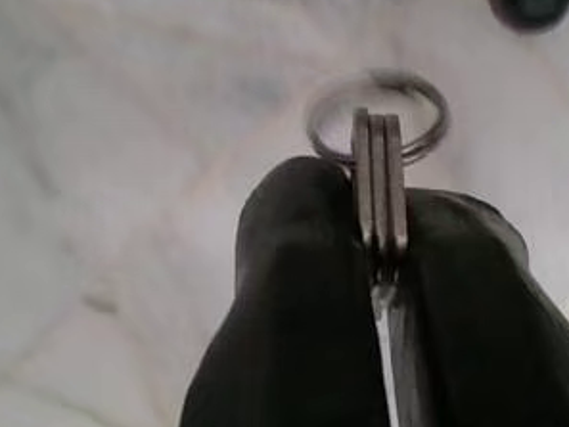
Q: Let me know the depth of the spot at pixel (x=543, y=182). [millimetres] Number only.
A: 629
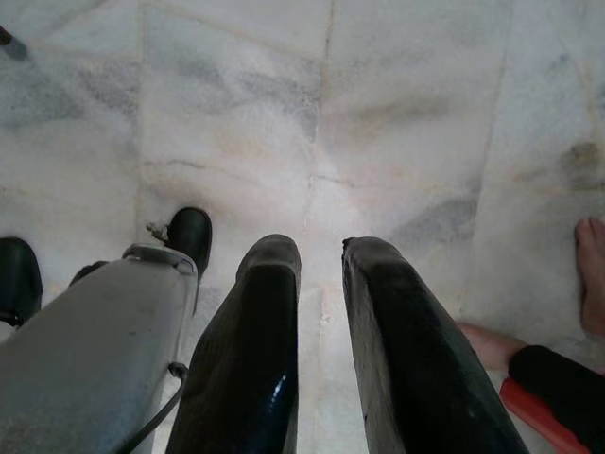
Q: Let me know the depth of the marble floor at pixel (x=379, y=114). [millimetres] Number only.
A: 653
